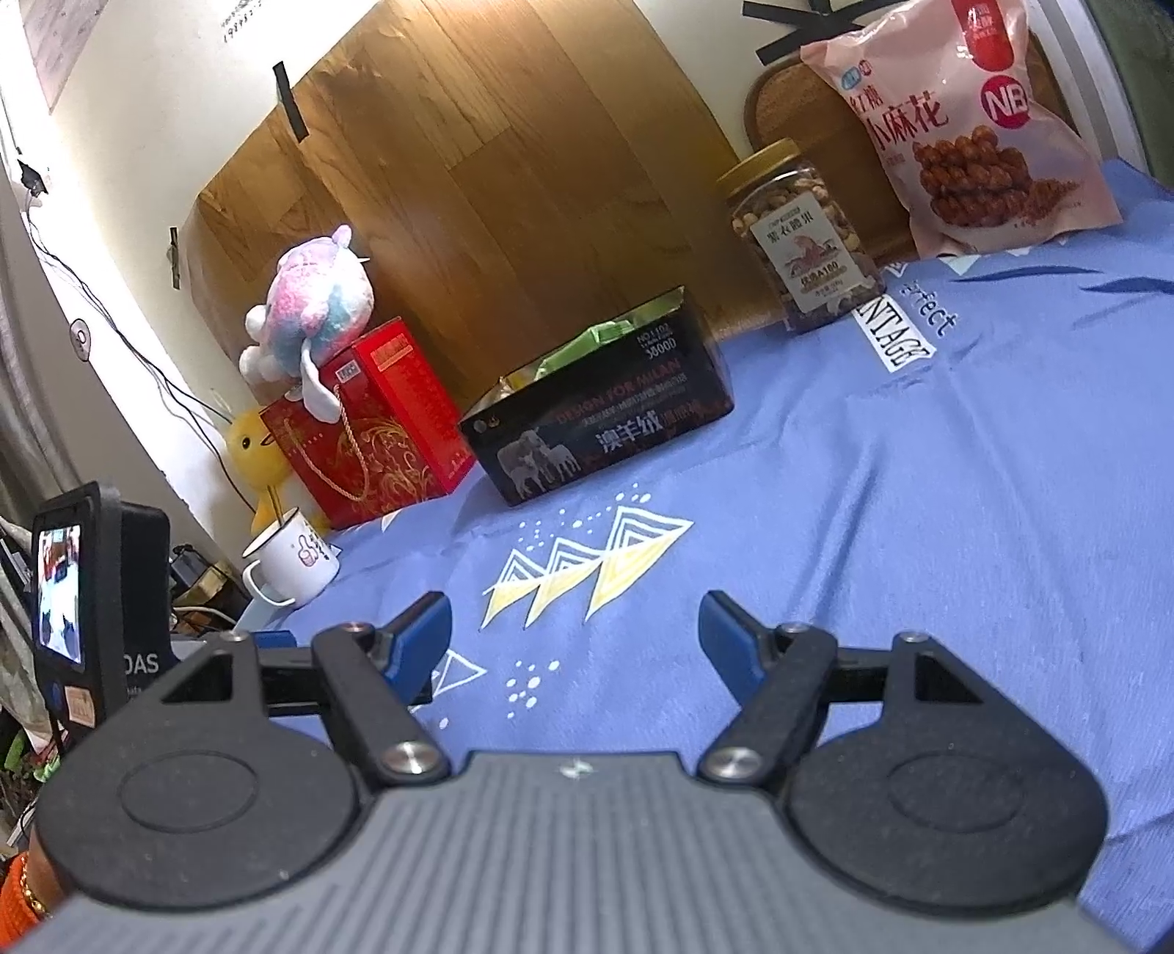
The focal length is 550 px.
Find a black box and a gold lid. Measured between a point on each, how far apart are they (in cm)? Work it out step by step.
Black box: pixel (544, 428), depth ≈ 41.5 cm
Gold lid: pixel (784, 150), depth ≈ 37.4 cm
Offset across the image ≈ 30.8 cm
Depth offset = 41.5 − 37.4 = 4.1 cm
Distance = √(offset across the image² + depth offset²) = √(30.8² + 4.1²) = 31.1 cm
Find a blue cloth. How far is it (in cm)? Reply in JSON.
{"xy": [980, 494], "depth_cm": 17.7}
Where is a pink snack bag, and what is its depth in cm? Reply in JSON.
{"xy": [984, 170], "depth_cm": 28.0}
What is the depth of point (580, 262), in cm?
55.3
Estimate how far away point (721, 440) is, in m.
0.347
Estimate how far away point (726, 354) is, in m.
0.502
